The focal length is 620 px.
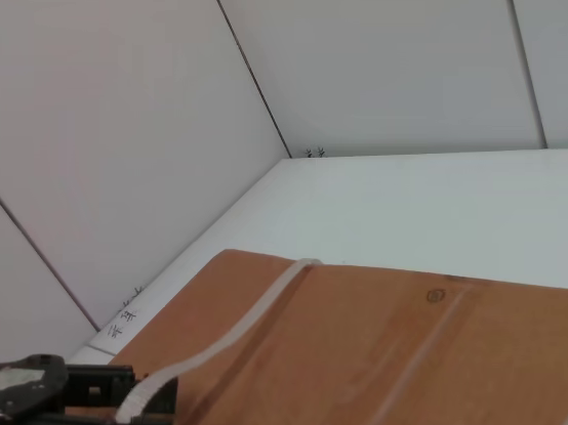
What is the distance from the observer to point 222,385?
589mm

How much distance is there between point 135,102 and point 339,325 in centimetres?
46.4

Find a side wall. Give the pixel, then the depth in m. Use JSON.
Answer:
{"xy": [103, 164], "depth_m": 0.850}

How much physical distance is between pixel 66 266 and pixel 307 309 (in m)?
0.369

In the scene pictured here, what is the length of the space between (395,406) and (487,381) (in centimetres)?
7.3

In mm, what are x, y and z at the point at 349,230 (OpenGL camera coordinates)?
(84, -24, -793)

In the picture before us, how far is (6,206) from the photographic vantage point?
2.508 ft

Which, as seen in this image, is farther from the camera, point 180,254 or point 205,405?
point 180,254

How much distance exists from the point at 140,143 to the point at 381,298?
1.486 ft

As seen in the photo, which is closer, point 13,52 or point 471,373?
point 471,373

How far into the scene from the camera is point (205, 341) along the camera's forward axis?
65.2 centimetres

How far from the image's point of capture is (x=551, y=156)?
0.738 meters

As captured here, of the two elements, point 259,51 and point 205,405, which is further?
point 259,51

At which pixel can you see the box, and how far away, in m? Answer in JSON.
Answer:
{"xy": [399, 369], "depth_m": 0.510}

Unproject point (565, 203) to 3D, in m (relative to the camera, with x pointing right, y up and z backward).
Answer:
(0.296, 0.010, -0.650)

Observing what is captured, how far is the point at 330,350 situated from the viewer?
0.564 metres

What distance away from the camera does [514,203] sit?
689mm

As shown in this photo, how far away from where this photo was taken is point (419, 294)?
0.576 m

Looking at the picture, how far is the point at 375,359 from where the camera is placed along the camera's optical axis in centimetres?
53.0

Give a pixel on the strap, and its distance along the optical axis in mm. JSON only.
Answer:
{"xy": [236, 329], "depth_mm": 649}
